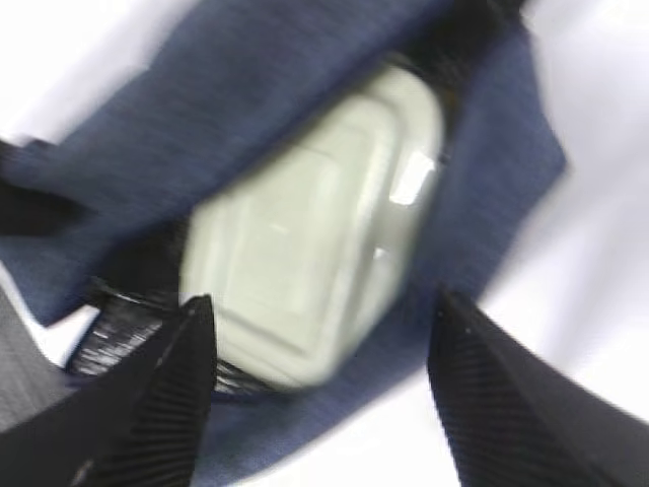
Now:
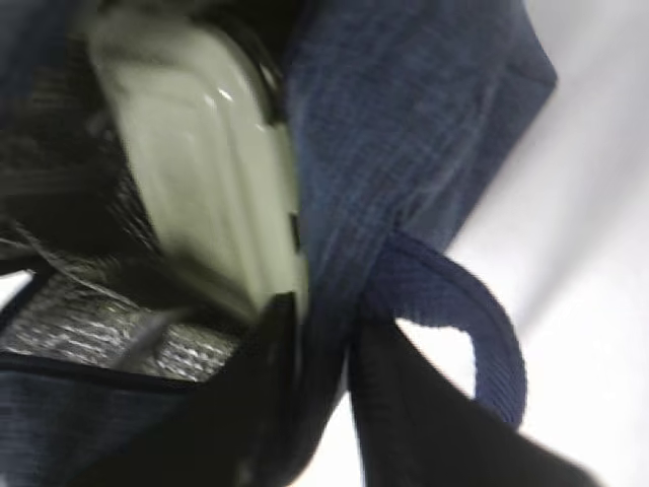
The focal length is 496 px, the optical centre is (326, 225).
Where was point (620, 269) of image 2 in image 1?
out of view
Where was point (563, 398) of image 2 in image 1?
out of view
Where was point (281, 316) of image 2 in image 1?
on the gripper
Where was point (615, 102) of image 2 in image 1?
out of view
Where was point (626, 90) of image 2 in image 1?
out of view
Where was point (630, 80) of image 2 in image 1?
out of view
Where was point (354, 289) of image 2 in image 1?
moved
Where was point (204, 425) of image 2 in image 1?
on the gripper
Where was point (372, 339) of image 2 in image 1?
on the gripper
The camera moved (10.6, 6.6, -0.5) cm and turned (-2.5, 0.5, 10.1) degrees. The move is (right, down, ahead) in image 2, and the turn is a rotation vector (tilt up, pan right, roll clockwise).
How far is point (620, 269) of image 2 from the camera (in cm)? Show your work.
Same point in image 1: out of view, so can't triangulate
Estimated depth: about 23.7 cm
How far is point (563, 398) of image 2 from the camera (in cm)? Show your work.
Same point in image 1: out of view, so can't triangulate
Estimated depth: about 24.7 cm
